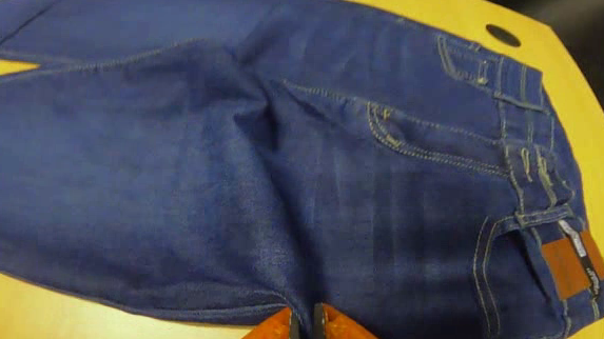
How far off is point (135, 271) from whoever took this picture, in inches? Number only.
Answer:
6.1
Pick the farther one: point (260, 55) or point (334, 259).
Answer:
point (260, 55)
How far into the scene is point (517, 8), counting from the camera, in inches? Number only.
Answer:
18.1
